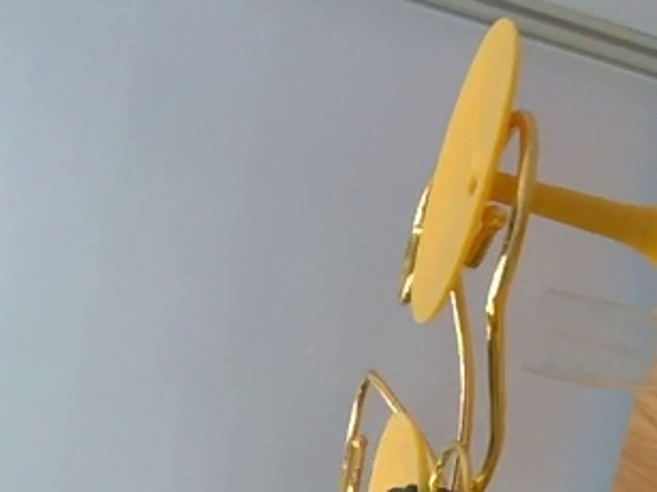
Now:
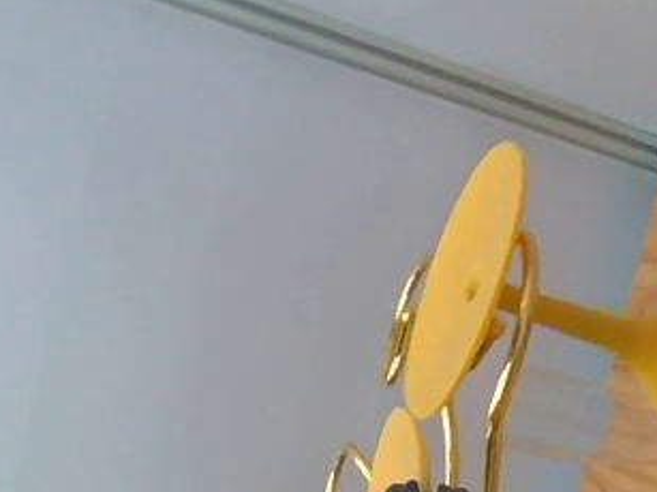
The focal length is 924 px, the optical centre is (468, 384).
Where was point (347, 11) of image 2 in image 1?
out of view
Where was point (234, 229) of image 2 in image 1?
[270, 167]
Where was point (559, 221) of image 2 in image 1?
[603, 147]
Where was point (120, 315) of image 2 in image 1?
[161, 257]
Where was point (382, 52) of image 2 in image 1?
out of view
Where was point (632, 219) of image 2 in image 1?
out of view
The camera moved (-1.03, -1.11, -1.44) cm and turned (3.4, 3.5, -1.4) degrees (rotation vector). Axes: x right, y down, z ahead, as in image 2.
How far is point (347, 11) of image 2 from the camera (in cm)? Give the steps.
Match in image 1: out of view, so can't triangulate
Depth ~ 81.8 cm
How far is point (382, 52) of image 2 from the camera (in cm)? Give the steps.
Match in image 1: out of view, so can't triangulate
Depth ~ 87.1 cm
